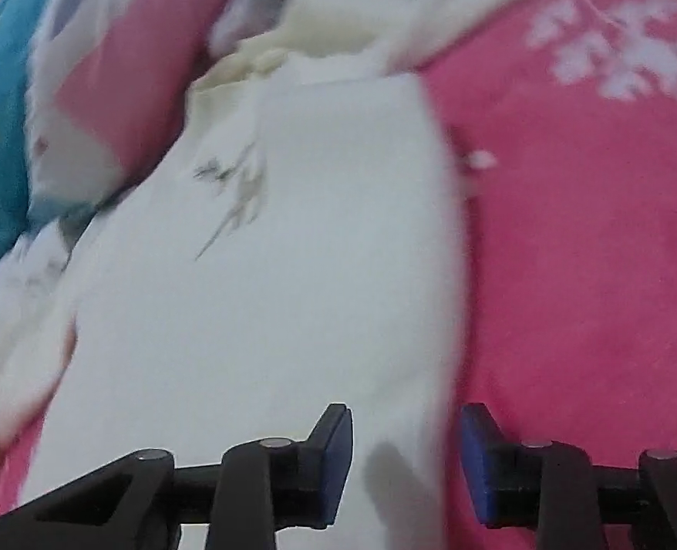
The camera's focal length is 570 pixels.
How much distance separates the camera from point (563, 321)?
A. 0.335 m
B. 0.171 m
B.
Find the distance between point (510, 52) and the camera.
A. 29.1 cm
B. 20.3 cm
A.
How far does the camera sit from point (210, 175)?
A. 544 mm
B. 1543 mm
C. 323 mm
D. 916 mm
A.
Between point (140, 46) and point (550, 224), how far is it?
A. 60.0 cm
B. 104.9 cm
A.
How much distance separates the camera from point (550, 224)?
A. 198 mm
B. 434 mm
A.
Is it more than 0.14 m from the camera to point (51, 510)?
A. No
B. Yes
A.
